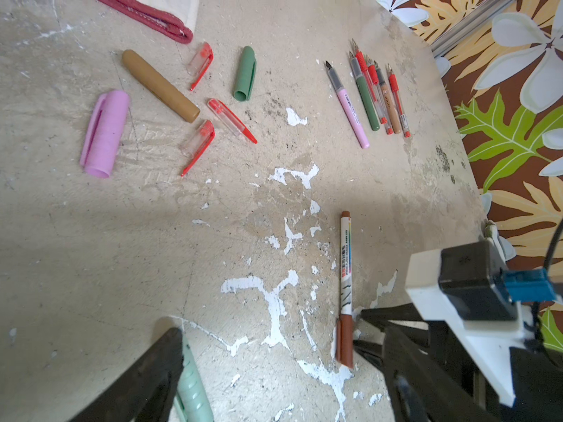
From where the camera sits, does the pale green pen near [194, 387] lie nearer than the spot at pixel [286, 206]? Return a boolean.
true
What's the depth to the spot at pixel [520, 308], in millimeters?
I'd say 143 mm.
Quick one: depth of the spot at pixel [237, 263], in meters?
0.187 m from the camera.
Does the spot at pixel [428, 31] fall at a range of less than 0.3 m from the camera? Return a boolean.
false
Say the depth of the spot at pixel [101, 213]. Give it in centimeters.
Maybe 14.7 cm.
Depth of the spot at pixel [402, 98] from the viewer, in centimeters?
44.4 cm or so.
